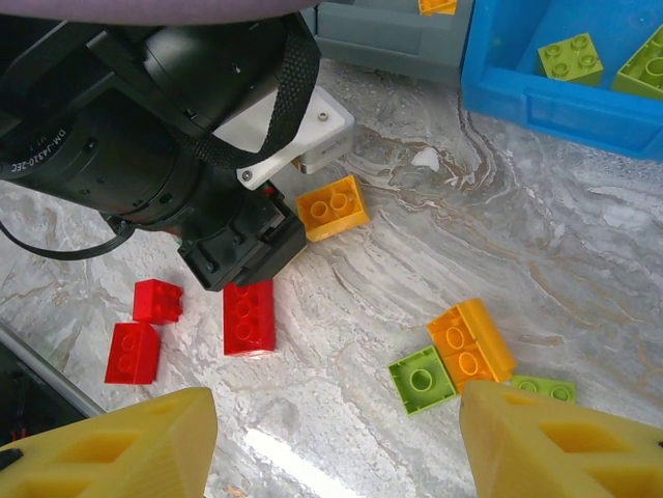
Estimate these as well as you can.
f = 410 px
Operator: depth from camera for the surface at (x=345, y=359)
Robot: I'd estimate 28.1 centimeters.
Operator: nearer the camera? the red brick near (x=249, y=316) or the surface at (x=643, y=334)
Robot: The surface at (x=643, y=334) is nearer the lens.
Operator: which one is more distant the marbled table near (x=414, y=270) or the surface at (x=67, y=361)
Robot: The more distant is the surface at (x=67, y=361).
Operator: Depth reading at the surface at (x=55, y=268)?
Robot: Maybe 41.1 centimeters.
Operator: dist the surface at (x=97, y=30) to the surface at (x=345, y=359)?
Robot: Best guess: 23.0 centimeters.
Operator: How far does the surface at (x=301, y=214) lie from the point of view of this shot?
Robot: About 30.3 centimeters.
